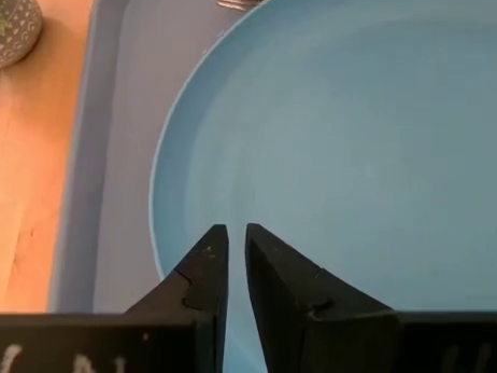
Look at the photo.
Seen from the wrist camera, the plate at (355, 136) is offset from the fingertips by 70 mm to the right.
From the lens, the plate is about 191 mm away.
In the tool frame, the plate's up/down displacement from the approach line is 14 mm up.
